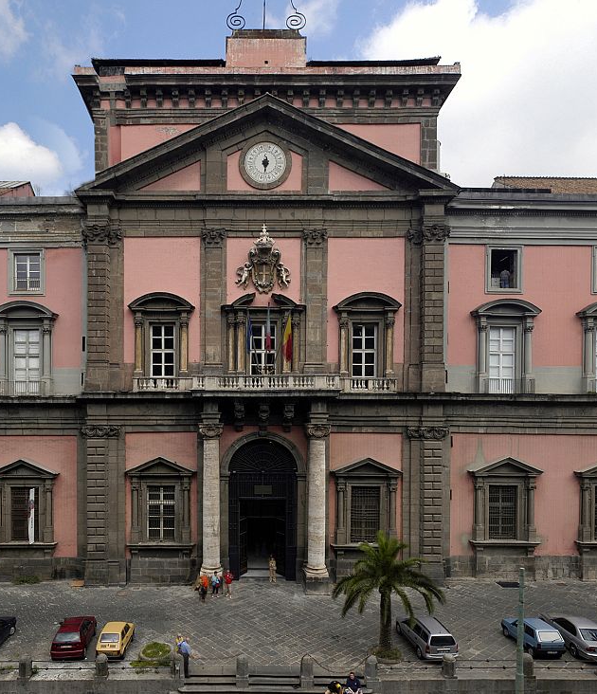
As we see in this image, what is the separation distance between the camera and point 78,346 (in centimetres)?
2578

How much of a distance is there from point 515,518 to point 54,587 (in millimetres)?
22665

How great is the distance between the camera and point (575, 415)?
26833 millimetres

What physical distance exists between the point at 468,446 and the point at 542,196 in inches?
506

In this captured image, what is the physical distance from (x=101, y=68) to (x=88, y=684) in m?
27.2

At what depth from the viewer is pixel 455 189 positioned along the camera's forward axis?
25.4m

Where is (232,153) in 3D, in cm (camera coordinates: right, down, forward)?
(-326, -954, 2551)

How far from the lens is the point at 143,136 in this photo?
25918 mm

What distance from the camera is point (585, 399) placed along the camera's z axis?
26.5 metres

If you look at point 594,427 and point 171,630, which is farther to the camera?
point 594,427

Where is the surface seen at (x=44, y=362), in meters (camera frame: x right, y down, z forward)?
(-12.77, 0.76, 25.62)

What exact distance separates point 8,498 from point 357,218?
72.7 feet

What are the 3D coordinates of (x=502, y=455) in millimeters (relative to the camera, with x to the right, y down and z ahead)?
(10024, 5325, 26764)

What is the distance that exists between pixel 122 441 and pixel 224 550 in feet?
23.8

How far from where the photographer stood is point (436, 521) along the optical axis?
25.8 metres

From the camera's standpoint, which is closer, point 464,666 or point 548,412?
point 464,666

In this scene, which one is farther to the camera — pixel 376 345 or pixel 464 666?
pixel 376 345

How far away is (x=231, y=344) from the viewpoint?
83.9 ft

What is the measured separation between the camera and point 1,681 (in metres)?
17.2

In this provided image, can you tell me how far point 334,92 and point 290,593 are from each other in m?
24.2

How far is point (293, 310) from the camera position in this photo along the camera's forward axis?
25.5 metres
